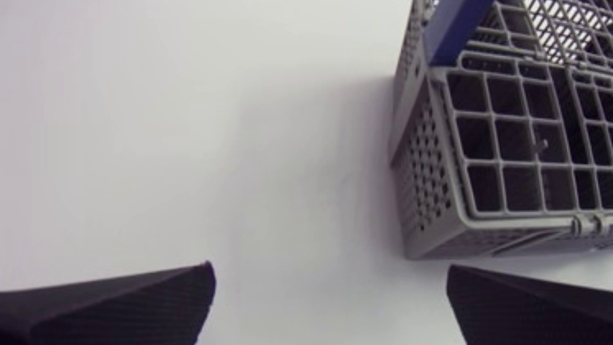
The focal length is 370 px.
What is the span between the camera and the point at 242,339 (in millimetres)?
218

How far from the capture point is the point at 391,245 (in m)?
0.23

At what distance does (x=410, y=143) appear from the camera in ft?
0.62

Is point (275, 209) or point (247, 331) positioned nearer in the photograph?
point (247, 331)

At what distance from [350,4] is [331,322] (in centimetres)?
26.1

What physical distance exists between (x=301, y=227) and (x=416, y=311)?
3.65 inches

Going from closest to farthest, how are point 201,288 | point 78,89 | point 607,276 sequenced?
point 201,288, point 607,276, point 78,89

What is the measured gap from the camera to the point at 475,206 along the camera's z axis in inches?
4.66

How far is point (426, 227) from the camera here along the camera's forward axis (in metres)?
0.17

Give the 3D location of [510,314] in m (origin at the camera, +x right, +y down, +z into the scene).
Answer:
(0.045, 0.032, 0.070)

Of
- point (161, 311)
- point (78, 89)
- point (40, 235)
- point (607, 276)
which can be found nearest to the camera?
point (161, 311)

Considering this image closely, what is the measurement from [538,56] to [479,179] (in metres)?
0.07

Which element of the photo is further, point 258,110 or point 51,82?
point 51,82

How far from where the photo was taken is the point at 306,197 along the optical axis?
24.8 centimetres

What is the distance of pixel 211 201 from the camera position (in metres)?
0.25

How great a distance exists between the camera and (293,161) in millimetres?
258

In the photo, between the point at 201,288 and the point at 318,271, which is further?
the point at 318,271

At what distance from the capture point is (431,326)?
0.701 ft

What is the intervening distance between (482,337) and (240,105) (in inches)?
9.25

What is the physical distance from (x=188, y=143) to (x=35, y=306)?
9.00 inches

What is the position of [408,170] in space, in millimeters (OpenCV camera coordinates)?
(55, -1, 198)

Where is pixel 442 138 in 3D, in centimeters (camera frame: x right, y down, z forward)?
(5.0, -1.3, 13.2)

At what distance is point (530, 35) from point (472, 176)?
8.0 centimetres
